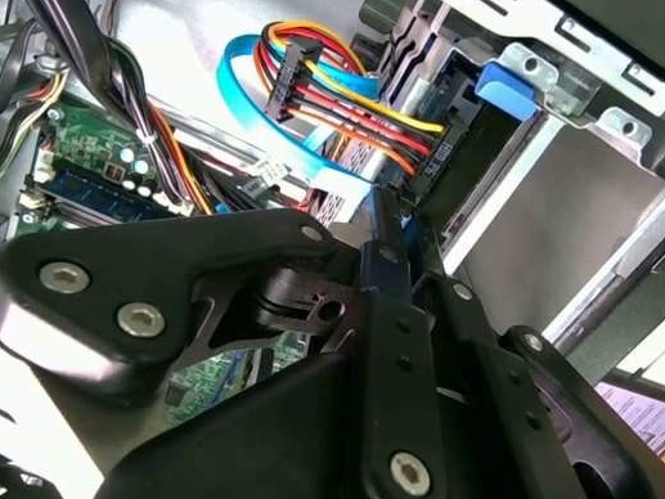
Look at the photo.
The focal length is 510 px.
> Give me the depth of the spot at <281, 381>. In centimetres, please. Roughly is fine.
8cm.
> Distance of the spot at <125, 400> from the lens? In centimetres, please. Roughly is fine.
7cm.
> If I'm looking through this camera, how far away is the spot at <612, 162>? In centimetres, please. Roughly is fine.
20cm.
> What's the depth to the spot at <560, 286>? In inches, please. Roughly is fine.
8in.
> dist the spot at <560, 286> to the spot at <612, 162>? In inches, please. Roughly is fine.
2in.
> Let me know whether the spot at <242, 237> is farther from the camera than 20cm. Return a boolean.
False
